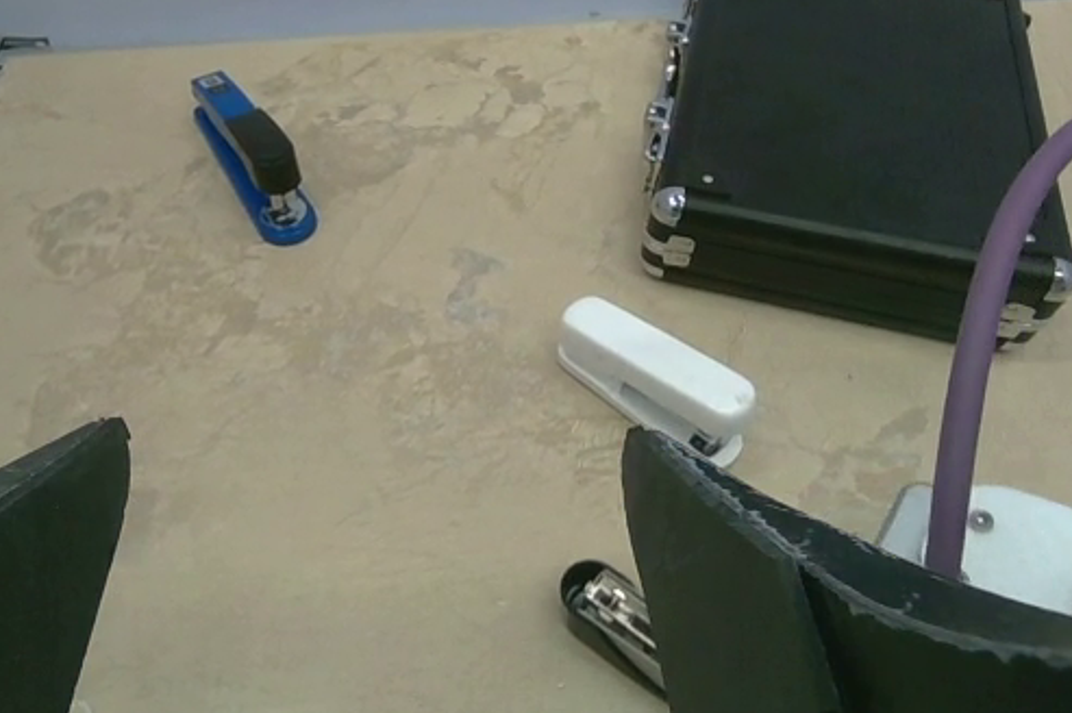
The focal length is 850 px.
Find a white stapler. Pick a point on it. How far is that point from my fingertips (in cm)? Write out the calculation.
Where the fingertips would meet: at (375, 440), depth ≈ 14.8 cm
White stapler: at (649, 374), depth ≈ 40.0 cm
Forward = object depth − fingertip depth = 40.0 − 14.8 = 25.2 cm
Right of the fingertips ≈ 11.5 cm
Down from the fingertips ≈ 1.1 cm
Distance = √(forward² + right² + down²) = √(25.2² + 11.5² + 1.1²) = 27.7 cm
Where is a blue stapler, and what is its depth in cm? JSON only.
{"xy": [251, 146], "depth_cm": 49.3}
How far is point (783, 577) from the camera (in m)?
0.09
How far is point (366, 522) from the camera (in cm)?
40.4
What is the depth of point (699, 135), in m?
0.48
